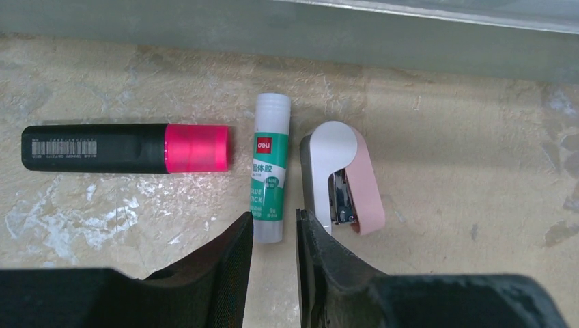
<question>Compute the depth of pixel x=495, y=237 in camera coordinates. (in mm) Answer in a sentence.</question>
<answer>The estimated depth of pixel x=495, y=237 from the camera is 195 millimetres.</answer>
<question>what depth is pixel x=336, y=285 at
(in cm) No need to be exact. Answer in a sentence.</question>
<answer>The distance from the camera to pixel x=336, y=285 is 6 centimetres.</answer>
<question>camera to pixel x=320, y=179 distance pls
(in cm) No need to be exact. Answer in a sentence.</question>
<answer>Along the camera's viewing axis, pixel x=320, y=179 is 15 centimetres out.</answer>
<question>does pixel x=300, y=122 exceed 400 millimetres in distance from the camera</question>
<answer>no</answer>
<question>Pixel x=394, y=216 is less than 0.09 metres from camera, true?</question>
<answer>no</answer>
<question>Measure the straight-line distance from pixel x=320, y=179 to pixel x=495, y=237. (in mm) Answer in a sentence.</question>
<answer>The estimated distance from pixel x=495, y=237 to pixel x=320, y=179 is 134 millimetres.</answer>
